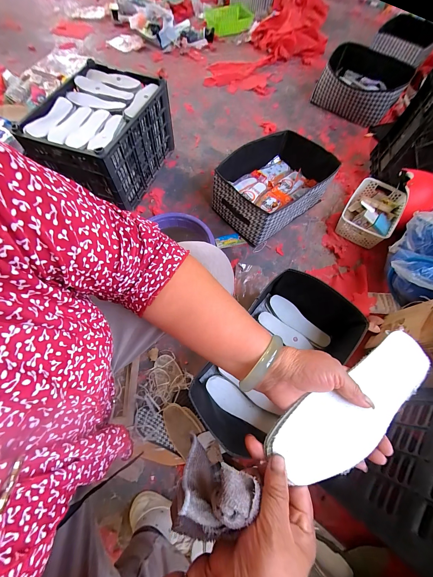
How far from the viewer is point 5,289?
0.156 m

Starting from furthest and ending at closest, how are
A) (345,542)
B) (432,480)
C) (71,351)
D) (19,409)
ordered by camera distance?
1. (345,542)
2. (432,480)
3. (71,351)
4. (19,409)

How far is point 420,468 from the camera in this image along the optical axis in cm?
36.2

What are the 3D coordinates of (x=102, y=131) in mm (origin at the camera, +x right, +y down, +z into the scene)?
(-423, -584, 833)

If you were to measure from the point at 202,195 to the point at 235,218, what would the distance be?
296 millimetres

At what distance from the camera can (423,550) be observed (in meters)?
0.296

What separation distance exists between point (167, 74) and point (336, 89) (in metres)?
1.128

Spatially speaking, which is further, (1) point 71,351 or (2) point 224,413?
(2) point 224,413

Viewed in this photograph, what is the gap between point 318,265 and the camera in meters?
0.905

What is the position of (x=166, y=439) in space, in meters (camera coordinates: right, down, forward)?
(-0.144, 0.431, 0.638)

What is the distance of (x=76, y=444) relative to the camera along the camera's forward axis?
20.3 centimetres

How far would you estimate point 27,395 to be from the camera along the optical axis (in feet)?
0.512

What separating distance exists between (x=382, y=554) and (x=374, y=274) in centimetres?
80.0

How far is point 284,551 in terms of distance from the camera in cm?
17.2

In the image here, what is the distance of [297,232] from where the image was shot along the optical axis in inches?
37.43

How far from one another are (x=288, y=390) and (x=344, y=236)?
893 mm

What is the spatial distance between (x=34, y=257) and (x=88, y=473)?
221mm

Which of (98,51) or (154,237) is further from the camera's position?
(98,51)

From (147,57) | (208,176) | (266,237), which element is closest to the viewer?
(266,237)

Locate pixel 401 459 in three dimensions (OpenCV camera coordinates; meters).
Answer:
(0.336, 0.310, 0.405)

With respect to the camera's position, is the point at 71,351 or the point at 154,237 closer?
the point at 71,351

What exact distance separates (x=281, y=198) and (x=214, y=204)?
0.901 ft

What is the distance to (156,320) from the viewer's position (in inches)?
10.56
